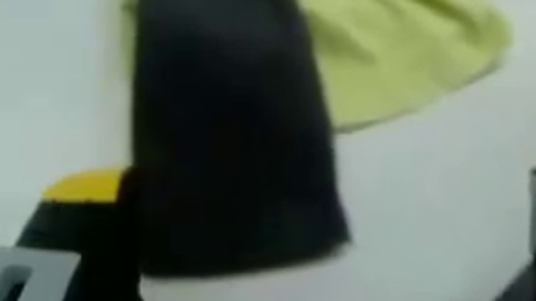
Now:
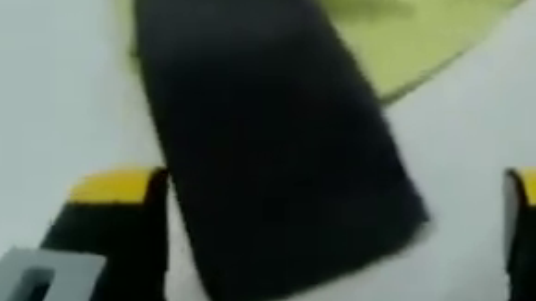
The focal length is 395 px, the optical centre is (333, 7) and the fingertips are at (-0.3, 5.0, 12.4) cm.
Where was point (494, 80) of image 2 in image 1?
[424, 144]
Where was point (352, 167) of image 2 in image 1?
[299, 178]
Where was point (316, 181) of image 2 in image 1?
[268, 182]
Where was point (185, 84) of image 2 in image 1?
[174, 60]
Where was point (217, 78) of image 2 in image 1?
[207, 63]
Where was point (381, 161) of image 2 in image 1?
[322, 181]
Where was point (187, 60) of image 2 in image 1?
[184, 36]
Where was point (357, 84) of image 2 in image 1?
[318, 107]
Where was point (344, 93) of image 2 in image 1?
[305, 111]
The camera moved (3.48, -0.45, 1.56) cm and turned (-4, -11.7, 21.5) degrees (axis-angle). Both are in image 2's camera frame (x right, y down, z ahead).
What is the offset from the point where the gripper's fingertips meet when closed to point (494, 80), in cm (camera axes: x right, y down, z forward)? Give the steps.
Match in image 1: (424, 144)
Lens distortion: noticeable, but triangulation still works here
With the camera's turn undone = (424, 144) rotated by (4, 11.7, -21.5) degrees = (553, 64)
Parallax in x = 553 - 494 = 59 px
Pixels from centre = 553 - 333 = 220 px
Depth = (focal length * move right - pixels from centre * move ahead) / parallax = (395 * 3.48 - 220 * 1.56) / 59 = (1374.6 - 343.2) / 59 = 1031.4 / 59 = 17.5 cm
Right of the camera: about 7.7 cm
Down from the camera: about 3.5 cm
From the fingertips = (right, down, depth) - fingertips = (7.7, 3.5, 17.5) - (-0.3, 5.0, 12.4) = (8.0, -1.5, 5.1) cm
Is that point where the fingertips would close? no
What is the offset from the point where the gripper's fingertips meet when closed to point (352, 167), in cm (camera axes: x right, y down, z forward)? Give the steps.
Match in image 1: (299, 178)
Lens distortion: noticeable, but triangulation still works here
With the camera's turn undone = (299, 178) rotated by (4, 11.7, -21.5) degrees = (438, 135)
Parallax in x = 438 - 352 = 86 px
Pixels from centre = 438 - 333 = 105 px
Depth = (focal length * move right - pixels from centre * move ahead) / parallax = (395 * 3.48 - 105 * 1.56) / 86 = (1374.6 - 163.8) / 86 = 1210.8 / 86 = 14.1 cm
Right of the camera: about 0.7 cm
Down from the camera: about 6.1 cm
From the fingertips = (right, down, depth) - fingertips = (0.7, 6.1, 14.1) - (-0.3, 5.0, 12.4) = (1.0, 1.1, 1.7) cm
Is that point where the fingertips would close? no
